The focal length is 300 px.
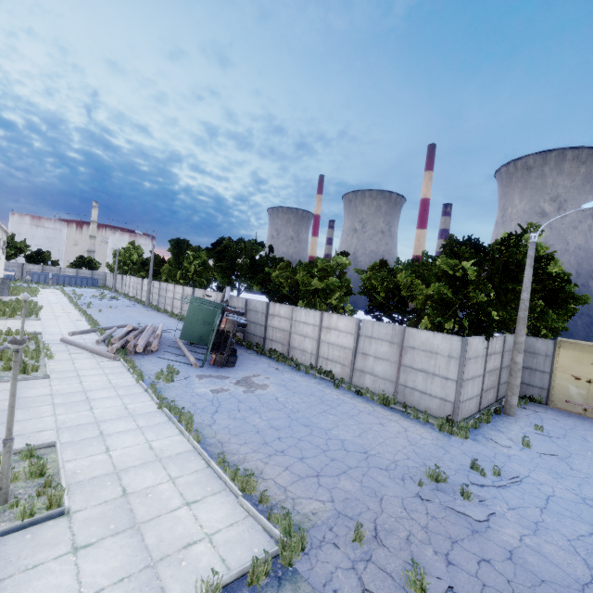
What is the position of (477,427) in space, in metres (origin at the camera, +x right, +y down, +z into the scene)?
(7.68, 5.56, 12.58)

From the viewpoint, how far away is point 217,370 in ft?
54.0

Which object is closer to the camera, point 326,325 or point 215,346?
point 215,346

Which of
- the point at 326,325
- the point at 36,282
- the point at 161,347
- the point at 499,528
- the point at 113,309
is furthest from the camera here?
the point at 36,282

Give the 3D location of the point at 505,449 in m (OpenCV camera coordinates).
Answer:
(7.67, 5.63, 10.88)

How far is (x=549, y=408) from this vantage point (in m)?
16.5

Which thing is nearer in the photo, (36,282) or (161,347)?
(161,347)

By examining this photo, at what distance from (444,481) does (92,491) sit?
8881 mm

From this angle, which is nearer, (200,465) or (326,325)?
(200,465)

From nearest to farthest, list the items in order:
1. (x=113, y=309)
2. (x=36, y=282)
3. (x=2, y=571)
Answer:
1. (x=2, y=571)
2. (x=113, y=309)
3. (x=36, y=282)

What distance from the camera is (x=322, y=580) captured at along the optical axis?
516 centimetres

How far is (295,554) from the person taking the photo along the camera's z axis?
5.51 m

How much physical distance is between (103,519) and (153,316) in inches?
1206

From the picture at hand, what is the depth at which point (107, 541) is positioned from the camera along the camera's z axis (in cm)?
543

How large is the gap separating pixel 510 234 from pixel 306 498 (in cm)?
1997

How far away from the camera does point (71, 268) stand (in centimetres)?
7175

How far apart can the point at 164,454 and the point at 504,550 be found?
27.4 ft

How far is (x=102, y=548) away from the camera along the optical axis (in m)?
5.29

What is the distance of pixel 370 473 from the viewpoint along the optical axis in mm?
8484

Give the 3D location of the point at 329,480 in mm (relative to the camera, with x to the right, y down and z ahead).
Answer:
(881, 4924, 7938)

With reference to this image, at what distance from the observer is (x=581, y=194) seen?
6788 cm

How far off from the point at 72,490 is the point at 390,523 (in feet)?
23.3

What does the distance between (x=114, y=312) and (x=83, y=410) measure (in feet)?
87.2
